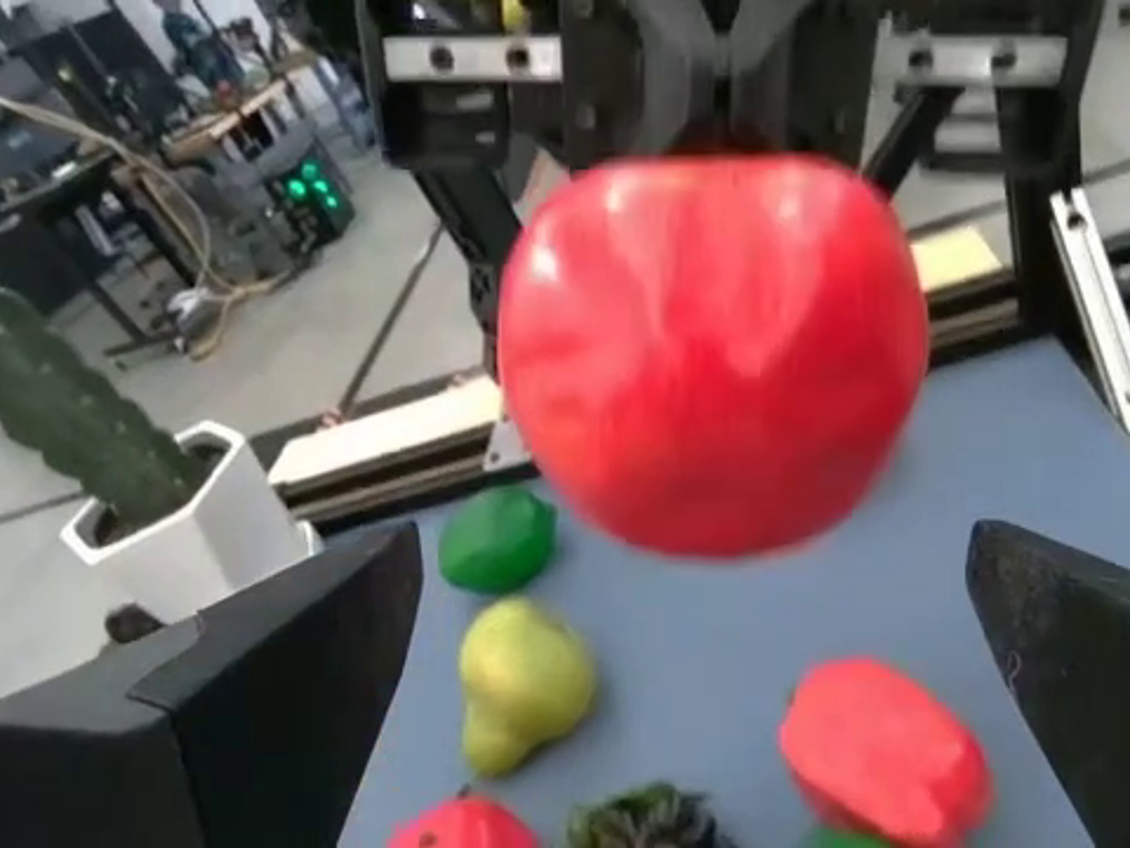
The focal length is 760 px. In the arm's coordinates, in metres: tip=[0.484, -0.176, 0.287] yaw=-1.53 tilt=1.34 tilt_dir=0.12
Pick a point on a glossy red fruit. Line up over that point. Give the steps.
Glossy red fruit: pixel (712, 354)
Where the gripper would land: below the picture
Gap right in the picture ≈ 0.010 m
Gap up in the picture ≈ 0.023 m
Picture right, in the arm's axes = (cos(yaw), sin(yaw)) = (cos(-1.53), sin(-1.53)) = (0.041, -0.999)
Picture up, in the arm's axes = (-sin(yaw), cos(yaw)) = (0.999, 0.041)
Move = gap right · picture right + gap up · picture up = 0.010 · (0.041, -0.999) + 0.023 · (0.999, 0.041) = (0.023, -0.009) m
New position = tip + move = (0.484, -0.176) + (0.023, -0.009) = (0.507, -0.185) m
Length of the move = √(0.023² + (-0.009)²) = 0.025 m
Lined up before the move (within 0.02 m)? 0.025 ≥ 0.02, so no
